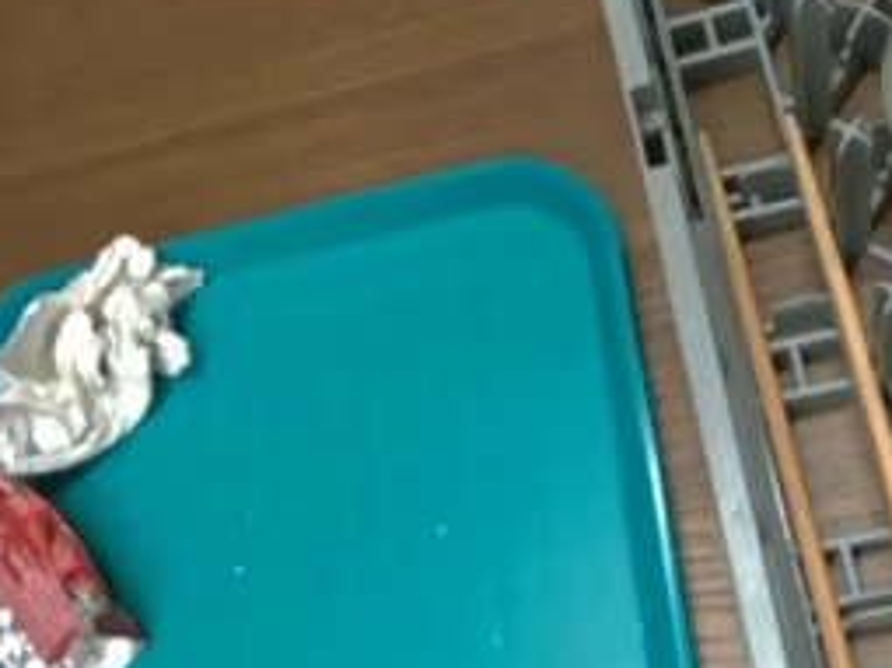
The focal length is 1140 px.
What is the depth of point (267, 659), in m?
0.431
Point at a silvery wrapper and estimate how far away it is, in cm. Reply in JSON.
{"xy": [92, 351], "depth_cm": 46.3}
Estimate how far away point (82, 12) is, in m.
0.576
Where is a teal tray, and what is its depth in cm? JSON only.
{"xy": [372, 512], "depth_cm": 43.9}
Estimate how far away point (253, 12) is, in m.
0.543
